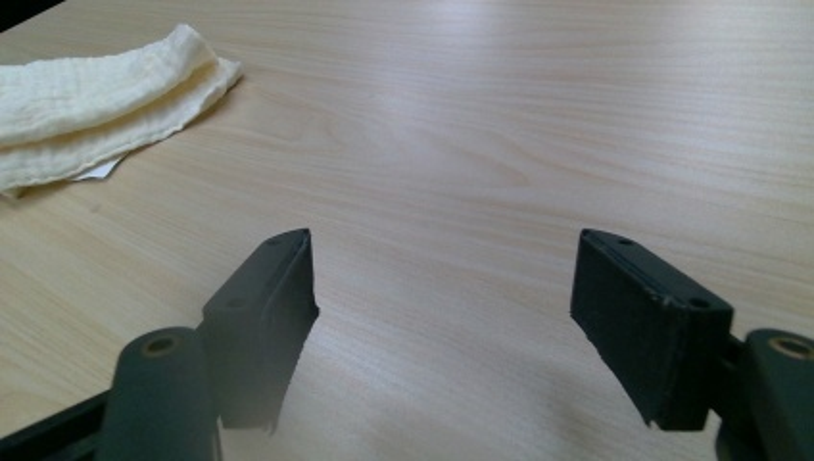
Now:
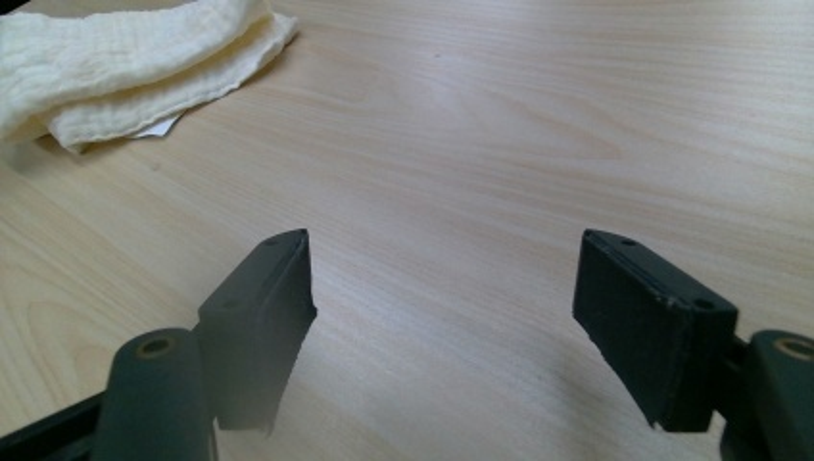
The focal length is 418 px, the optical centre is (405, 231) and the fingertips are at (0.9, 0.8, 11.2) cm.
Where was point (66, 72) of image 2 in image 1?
[3, 117]
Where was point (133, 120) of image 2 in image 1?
[73, 163]
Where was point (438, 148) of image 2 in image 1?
[370, 183]
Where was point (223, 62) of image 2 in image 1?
[167, 105]
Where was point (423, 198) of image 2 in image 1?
[353, 230]
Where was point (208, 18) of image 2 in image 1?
[151, 64]
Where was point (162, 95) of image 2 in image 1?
[104, 138]
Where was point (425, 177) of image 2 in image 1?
[356, 210]
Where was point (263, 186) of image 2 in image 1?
[201, 224]
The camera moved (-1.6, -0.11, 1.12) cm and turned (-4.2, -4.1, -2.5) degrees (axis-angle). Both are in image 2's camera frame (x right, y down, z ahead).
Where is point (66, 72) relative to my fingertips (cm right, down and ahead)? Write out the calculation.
Same point in image 1: (3, 117)
Lens distortion: small, but the shift is too small to rely on once the turn is undone
Depth: about 22.8 cm
Right of the camera: about -18.7 cm
Down from the camera: about -8.8 cm
From the fingertips = (right, down, depth) - fingertips = (-18.7, -8.8, 22.8) - (0.9, 0.8, 11.2) = (-19.6, -9.6, 11.6) cm
Would closing now pinch that exact spot? no
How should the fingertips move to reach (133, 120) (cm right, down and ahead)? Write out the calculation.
Same point in image 1: (73, 163)
Lens distortion: small
Without the rotation = (73, 163) rotated by (4.2, 4.1, 2.5) degrees = (118, 122)
Disparity in x = 118 - 133 = -15 px
Pixels from centre = 118 - 405 = -287 px
Depth = (focal length * move right - pixels from centre * move ahead) / disparity = (418 * (-1.6) - (-287) * 1.12) / (-15) = (-668.8 - (-321.44)) / (-15) = -347.36 / (-15) = 23.2 cm
Right of the camera: about -15.3 cm
Down from the camera: about -6.3 cm
From the fingertips = (right, down, depth) - fingertips = (-15.3, -6.3, 23.2) - (0.9, 0.8, 11.2) = (-16.2, -7.1, 12.0) cm
Would closing now pinch that exact spot? no
